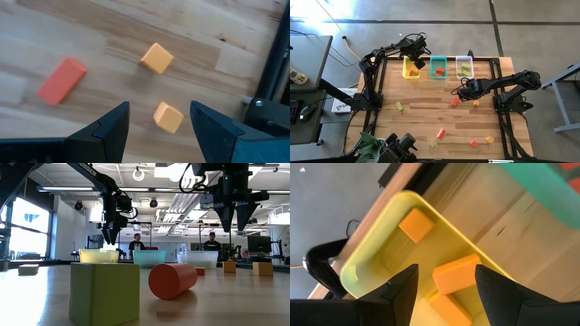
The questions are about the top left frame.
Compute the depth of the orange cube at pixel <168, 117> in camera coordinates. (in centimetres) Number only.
20.4
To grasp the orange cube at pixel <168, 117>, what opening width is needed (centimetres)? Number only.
4.1
